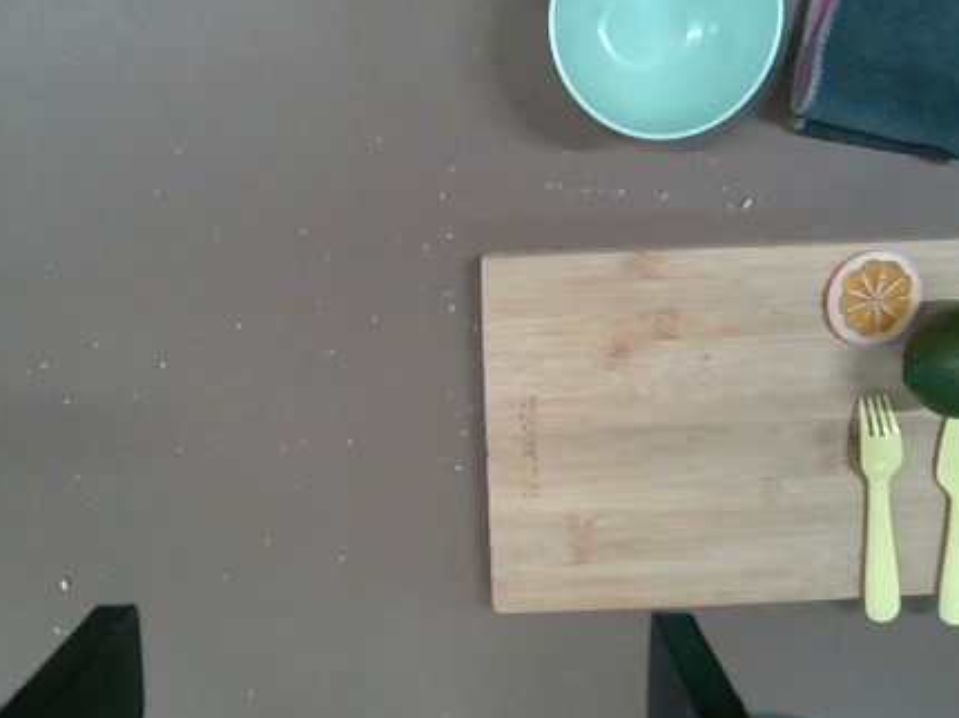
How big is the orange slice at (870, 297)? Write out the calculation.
True span ≈ 5.7 cm
Edges: (826, 297), (922, 297)
Span in pixels = 922 − 826 = 96 px
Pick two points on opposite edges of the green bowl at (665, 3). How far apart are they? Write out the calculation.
True span ≈ 11.9 cm
Edges: (549, 16), (781, 16)
Span in pixels = 781 − 549 = 232 px
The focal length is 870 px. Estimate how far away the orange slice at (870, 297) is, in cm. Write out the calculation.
Depth = focal length × true span / span in pixels = 870 × 5.7 / 96 = 51.7 cm
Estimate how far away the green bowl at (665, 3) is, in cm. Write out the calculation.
Depth = focal length × true span / span in pixels = 870 × 11.9 / 232 = 44.6 cm
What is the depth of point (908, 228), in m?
0.518
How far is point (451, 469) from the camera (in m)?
0.556
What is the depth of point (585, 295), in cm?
51.4
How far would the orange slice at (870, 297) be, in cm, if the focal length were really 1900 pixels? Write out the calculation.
Depth = focal length × true span / span in pixels = 1900 × 5.7 / 96 = 112.8 cm
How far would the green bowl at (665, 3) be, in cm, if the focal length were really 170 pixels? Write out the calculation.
Depth = focal length × true span / span in pixels = 170 × 11.9 / 232 = 8.7 cm
